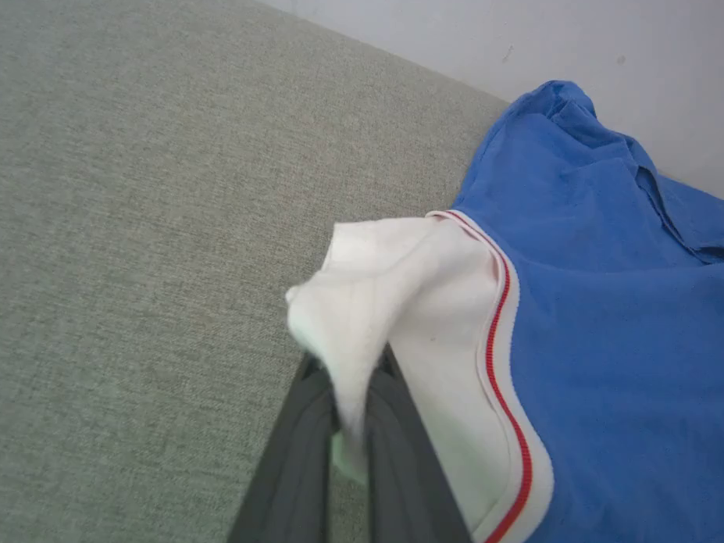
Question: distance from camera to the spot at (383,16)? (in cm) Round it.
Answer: The spot at (383,16) sits about 44 cm away.

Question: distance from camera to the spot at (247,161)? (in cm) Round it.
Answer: The spot at (247,161) sits about 20 cm away.

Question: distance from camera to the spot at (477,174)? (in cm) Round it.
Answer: The spot at (477,174) sits about 23 cm away.

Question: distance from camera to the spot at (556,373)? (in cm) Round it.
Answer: The spot at (556,373) sits about 17 cm away.

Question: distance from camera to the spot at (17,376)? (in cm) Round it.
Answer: The spot at (17,376) sits about 13 cm away.

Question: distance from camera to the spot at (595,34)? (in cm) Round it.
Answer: The spot at (595,34) sits about 42 cm away.

